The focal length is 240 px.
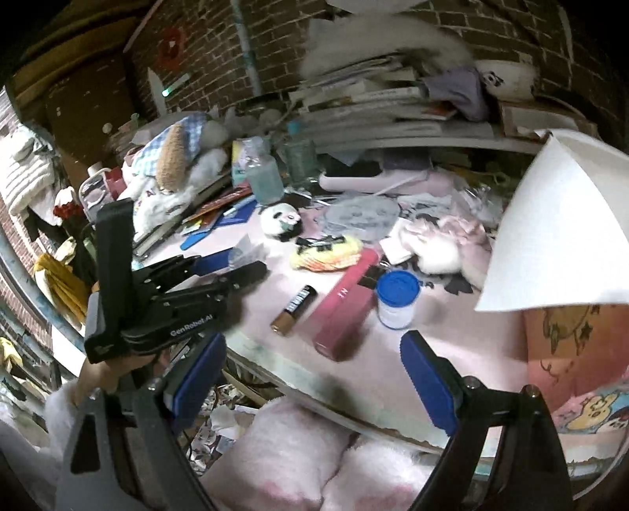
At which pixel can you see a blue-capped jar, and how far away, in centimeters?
[395,299], 15.0 centimeters

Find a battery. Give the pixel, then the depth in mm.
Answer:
[295, 311], 188 mm

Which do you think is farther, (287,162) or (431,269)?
(287,162)

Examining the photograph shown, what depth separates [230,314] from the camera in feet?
0.708

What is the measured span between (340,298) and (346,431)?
0.793 ft

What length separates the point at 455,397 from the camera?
61 millimetres

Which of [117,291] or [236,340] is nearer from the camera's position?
[117,291]

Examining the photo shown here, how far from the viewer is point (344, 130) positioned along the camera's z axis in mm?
334

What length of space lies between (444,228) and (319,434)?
298 millimetres

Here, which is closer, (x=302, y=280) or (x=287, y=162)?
(x=302, y=280)

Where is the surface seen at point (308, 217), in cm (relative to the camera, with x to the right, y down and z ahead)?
(-0.7, -6.3, 31.0)

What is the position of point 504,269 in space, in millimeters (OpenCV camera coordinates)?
(83, 2, 81)

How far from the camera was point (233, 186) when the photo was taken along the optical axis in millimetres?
424

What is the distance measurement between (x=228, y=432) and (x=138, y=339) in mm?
639

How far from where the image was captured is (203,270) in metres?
0.229

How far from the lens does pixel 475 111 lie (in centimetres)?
24.6

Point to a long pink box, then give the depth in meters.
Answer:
(346,303), 0.177 meters

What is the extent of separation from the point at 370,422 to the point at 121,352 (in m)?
0.174

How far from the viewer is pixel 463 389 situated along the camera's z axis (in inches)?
2.50

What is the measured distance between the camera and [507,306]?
64 mm
